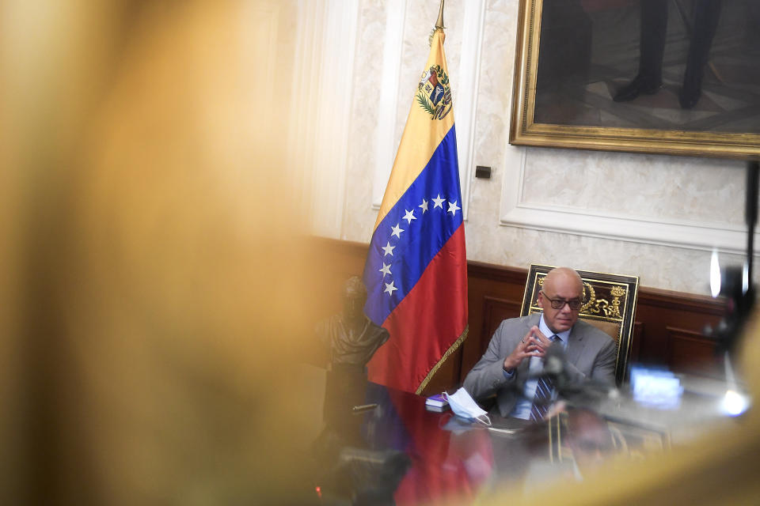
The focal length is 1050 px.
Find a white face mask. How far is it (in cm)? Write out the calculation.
Pixel: (466, 407)
Edge pixels: (444, 393), (490, 424)
Apparent size = sqrt((490 - 444)^2 + (424 - 393)^2) = 55 px
Physical size ≈ 17.0 cm
Depth = focal length * physical size / apparent size = 1050 * 17.0 / 55 = 324.5 cm
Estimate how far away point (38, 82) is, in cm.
169.0
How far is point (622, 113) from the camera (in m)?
4.557
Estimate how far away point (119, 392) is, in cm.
170.7
